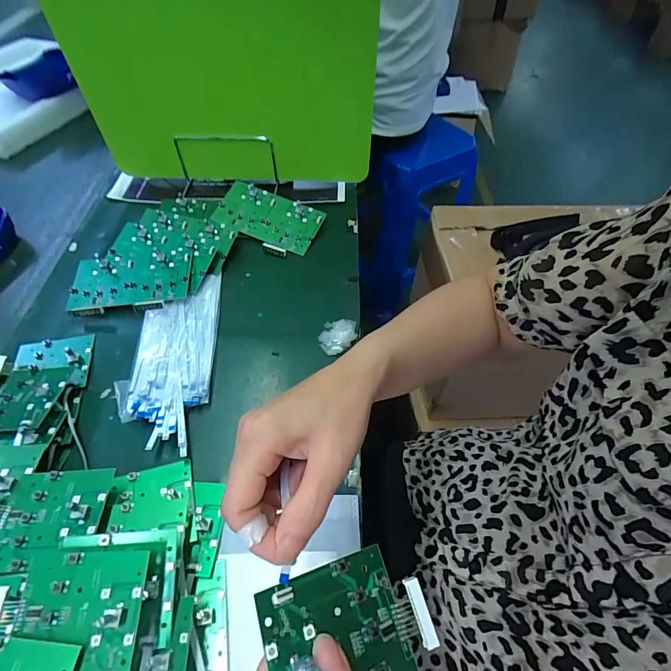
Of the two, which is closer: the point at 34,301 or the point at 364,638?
the point at 364,638

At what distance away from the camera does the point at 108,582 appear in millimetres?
269

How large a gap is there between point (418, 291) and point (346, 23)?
2.331 feet

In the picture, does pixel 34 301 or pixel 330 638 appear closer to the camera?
pixel 330 638

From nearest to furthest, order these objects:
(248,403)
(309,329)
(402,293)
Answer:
(248,403), (309,329), (402,293)

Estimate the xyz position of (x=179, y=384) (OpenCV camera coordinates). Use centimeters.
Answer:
(-16.6, 5.2, 42.1)

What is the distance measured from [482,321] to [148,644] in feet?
1.131

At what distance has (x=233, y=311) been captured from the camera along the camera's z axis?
0.489 m

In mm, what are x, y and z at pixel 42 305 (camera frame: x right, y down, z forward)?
(-370, -38, 498)

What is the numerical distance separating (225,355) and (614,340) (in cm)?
36.9

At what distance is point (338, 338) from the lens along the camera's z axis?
437mm

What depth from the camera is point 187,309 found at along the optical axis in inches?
19.39

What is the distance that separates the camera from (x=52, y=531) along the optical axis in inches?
12.21

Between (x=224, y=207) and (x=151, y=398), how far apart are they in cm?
32.2

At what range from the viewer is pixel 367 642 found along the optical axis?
8.16 inches

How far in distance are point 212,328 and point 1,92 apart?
89.4 centimetres

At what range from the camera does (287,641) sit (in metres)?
0.192

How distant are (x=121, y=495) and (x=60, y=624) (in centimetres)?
10.6

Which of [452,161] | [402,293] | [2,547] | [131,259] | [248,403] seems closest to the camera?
[2,547]

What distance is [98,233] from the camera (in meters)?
0.591

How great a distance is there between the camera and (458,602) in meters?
0.324

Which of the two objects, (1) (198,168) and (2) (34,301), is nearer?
(2) (34,301)

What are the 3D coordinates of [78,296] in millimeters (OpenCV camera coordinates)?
(-333, -51, 510)
